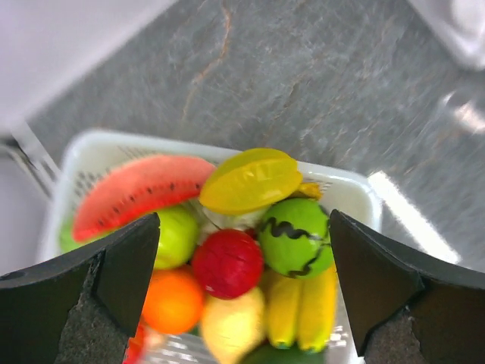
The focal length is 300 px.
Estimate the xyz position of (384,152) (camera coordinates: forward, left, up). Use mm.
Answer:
(404, -188, 42)

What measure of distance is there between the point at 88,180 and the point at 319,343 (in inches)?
12.10

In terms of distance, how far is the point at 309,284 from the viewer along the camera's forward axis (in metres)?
0.31

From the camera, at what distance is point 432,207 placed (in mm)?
394

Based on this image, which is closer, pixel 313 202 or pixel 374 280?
pixel 374 280

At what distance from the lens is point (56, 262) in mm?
87

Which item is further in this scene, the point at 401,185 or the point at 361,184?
the point at 401,185

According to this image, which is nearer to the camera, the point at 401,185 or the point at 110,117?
the point at 401,185

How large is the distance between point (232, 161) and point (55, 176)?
1.096 feet

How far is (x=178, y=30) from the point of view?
0.44 m

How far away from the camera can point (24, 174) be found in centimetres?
46.1

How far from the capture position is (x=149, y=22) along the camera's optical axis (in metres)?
0.45

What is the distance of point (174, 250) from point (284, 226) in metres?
0.11

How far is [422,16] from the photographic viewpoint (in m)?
0.41

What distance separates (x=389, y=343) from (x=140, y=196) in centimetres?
25.2

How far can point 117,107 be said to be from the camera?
0.44 meters

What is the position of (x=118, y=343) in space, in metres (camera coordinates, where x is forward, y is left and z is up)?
(0.103, 0.045, -0.056)
